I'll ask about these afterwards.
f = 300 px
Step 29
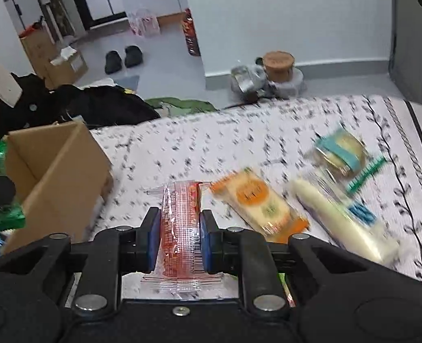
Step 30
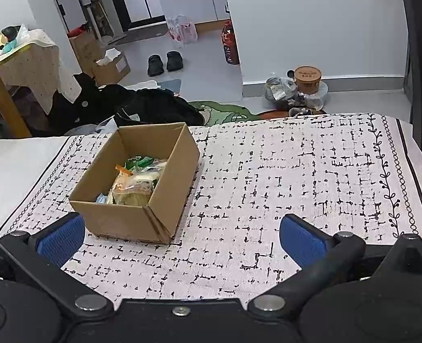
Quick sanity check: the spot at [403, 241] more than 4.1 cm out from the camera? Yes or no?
yes
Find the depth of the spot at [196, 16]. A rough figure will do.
248 cm
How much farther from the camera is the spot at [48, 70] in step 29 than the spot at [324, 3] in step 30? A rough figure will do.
54 cm
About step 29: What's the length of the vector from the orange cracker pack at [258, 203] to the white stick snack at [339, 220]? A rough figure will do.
8 cm
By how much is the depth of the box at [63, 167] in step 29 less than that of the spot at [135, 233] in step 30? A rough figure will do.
16 cm
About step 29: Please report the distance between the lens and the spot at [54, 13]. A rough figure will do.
253 cm
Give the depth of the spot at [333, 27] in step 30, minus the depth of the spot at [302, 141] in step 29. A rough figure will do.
92 cm
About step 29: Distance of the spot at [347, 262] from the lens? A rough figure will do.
8 cm
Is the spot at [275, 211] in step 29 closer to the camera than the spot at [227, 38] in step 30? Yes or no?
yes
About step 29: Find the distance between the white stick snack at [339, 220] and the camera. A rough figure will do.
24 cm
